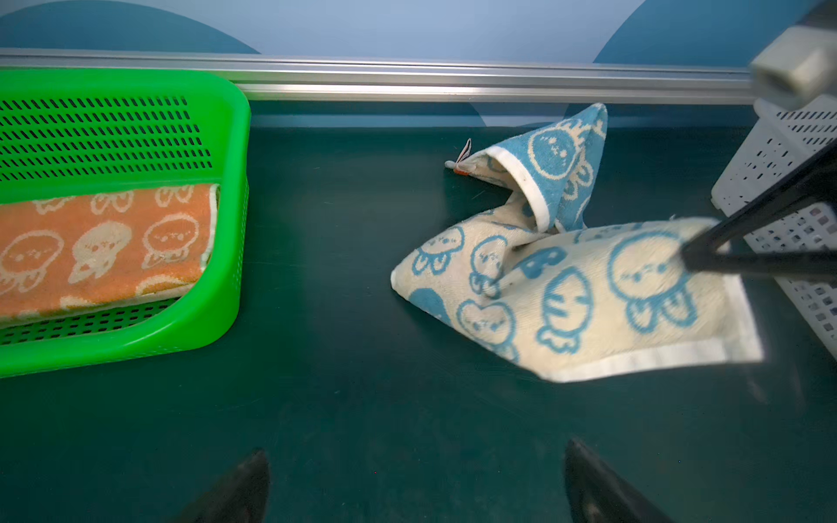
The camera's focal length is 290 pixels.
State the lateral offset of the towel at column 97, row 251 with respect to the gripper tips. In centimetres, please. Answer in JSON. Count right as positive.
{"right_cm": -28.5}
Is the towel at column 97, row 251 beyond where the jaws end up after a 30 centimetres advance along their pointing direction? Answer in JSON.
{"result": false}
